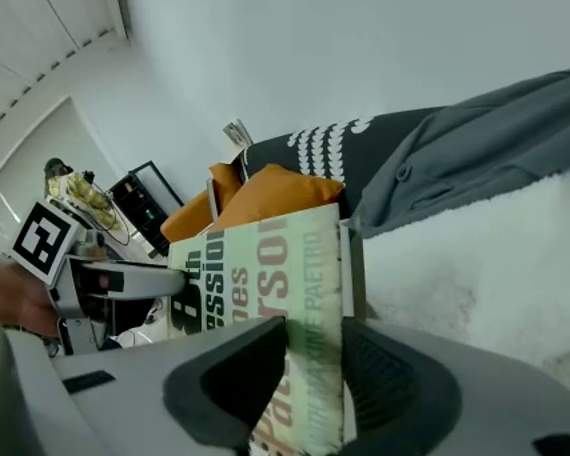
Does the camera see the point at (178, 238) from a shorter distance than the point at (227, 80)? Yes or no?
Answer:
no
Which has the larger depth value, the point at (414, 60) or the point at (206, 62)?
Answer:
the point at (206, 62)
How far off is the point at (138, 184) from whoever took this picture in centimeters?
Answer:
205.3 centimetres
